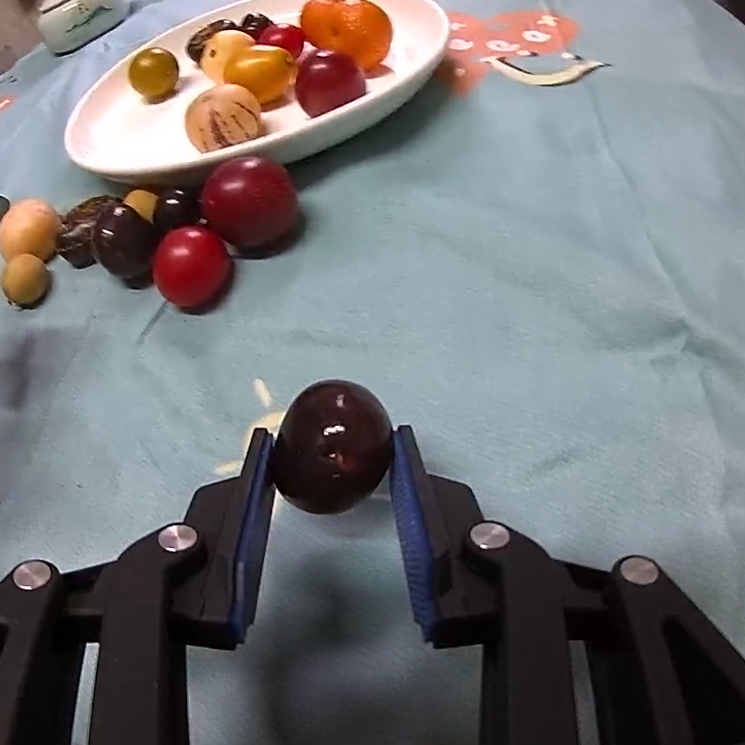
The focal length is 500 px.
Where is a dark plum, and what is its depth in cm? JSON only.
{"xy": [331, 445], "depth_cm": 10.7}
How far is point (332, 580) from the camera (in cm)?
12.3
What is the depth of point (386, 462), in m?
0.11
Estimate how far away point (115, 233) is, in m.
0.20
